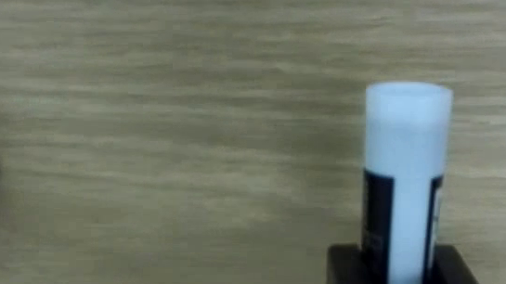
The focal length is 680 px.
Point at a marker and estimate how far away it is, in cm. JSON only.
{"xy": [408, 107], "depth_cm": 14.5}
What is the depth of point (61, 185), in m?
0.201
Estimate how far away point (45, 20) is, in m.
0.181
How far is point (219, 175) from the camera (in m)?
0.197
